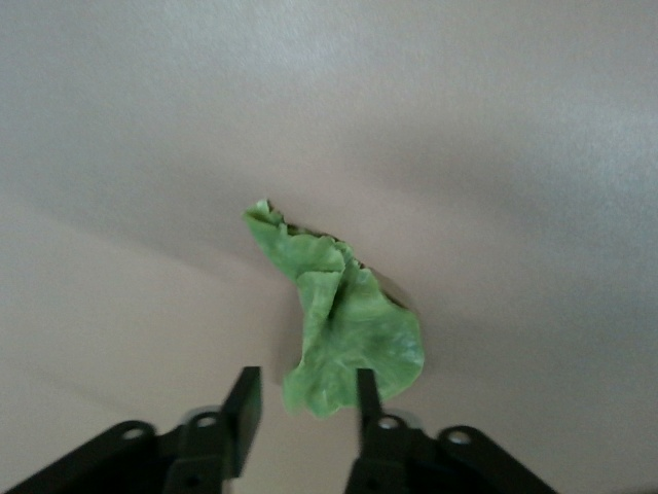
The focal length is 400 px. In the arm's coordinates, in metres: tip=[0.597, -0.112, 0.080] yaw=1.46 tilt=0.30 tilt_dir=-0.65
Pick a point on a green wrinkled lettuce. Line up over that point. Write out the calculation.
Green wrinkled lettuce: at (355, 328)
Spot straight below the gripper: (335, 312)
Error right in the image ≈ 0.012 m
Error up in the image ≈ -0.010 m
Image right, in the arm's axes = (cos(yaw), sin(yaw)) = (cos(1.46), sin(1.46)) = (0.111, 0.994)
Image up, in the arm's axes = (-sin(yaw), cos(yaw)) = (-0.994, 0.111)
Move = error right * image right + error up * image up = 0.012 * (0.111, 0.994) + (-0.010) * (-0.994, 0.111) = (0.011, 0.011) m
Target = tip + move = (0.597, -0.112) + (0.011, 0.011) = (0.608, -0.101) m
Distance to move = sqrt(0.011^2 + 0.011^2) = 0.016 m
Lined up to begin with (within 0.02 m)? 0.016 < 0.02, so yes
